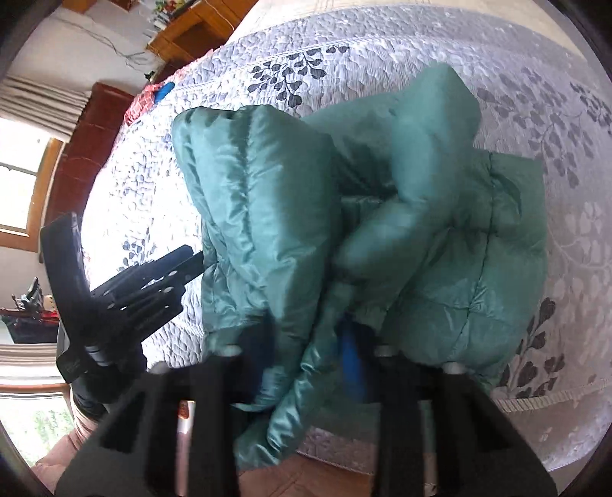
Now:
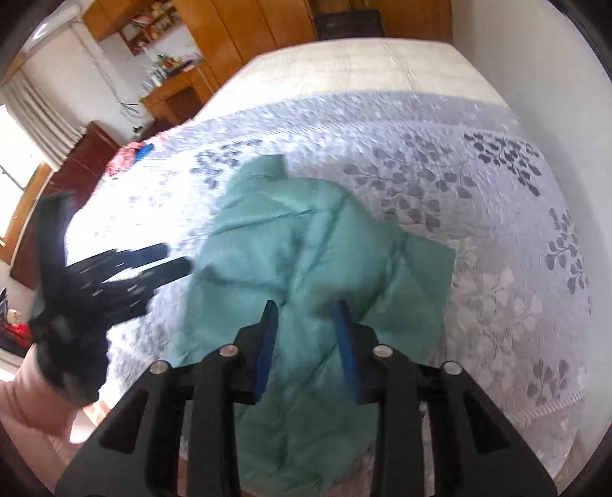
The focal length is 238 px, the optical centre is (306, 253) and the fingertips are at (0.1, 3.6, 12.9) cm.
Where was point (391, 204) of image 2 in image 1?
[538, 148]
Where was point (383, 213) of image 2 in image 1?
[533, 155]
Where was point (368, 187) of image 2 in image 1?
[512, 122]
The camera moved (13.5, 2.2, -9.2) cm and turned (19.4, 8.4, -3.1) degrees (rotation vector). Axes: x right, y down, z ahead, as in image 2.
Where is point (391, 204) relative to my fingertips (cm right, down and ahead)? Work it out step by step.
Match in image 1: (538, 148)
Lens distortion: too large to triangulate
Depth: about 30.9 cm
Right of the camera: about 11.7 cm
Down from the camera: about -6.8 cm
Offset = (right, down, depth) - fingertips = (11.7, -6.8, 30.9) - (0.1, 3.6, 12.9) = (11.6, -10.4, 18.0) cm
Is that point where the fingertips would close? no
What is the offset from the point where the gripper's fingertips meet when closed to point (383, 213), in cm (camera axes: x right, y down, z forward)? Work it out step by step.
Match in image 1: (533, 155)
Lens distortion: too large to triangulate
Depth: about 30.8 cm
Right of the camera: about 10.5 cm
Down from the camera: about -5.5 cm
Offset = (right, down, depth) - fingertips = (10.5, -5.5, 30.8) - (0.1, 3.6, 12.9) = (10.4, -9.1, 17.9) cm
Is that point where the fingertips would close? no
